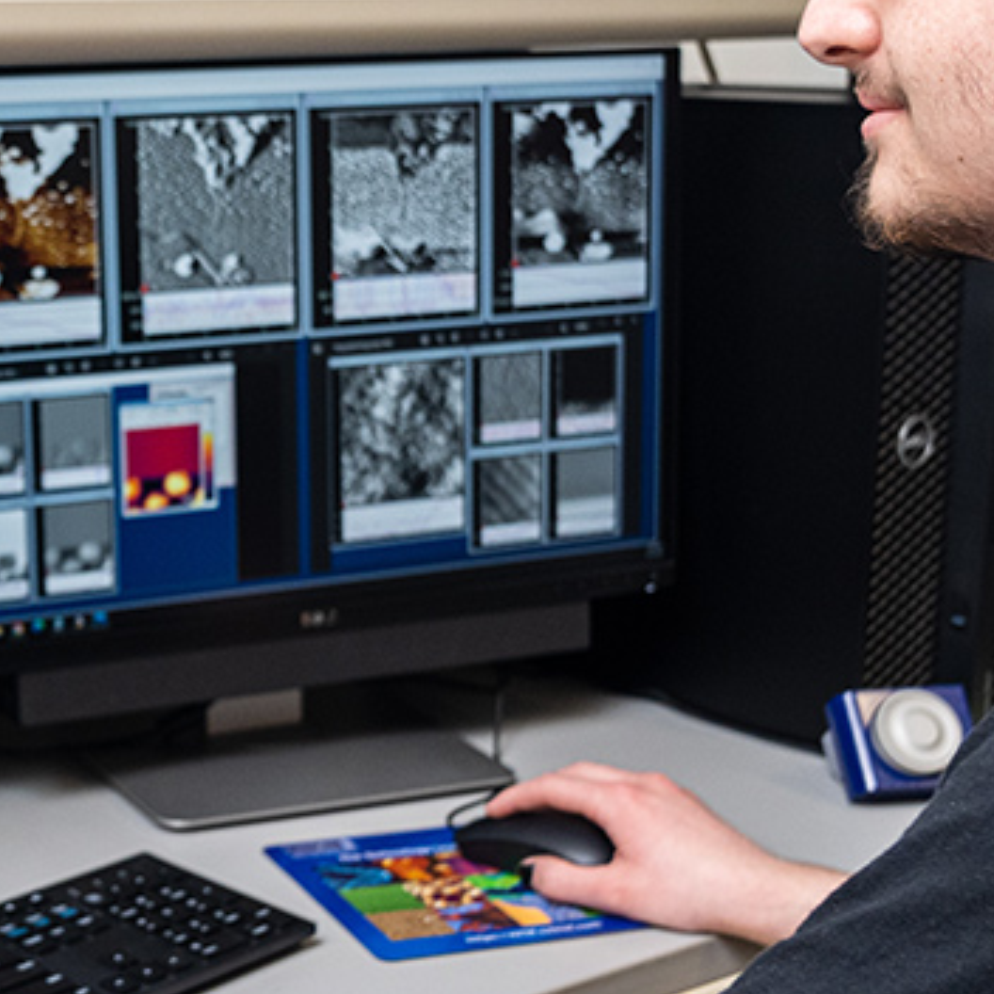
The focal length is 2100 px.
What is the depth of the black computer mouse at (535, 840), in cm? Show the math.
Opposite edges: (456, 845), (608, 835)
Real span ≈ 9.7 cm
Span in the image = √((608 - 456)² + (845 - 835)²) = 152 px
Distance from the camera = focal length × real span / span in the image = 2100 × 9.7 / 152 = 134.0 cm
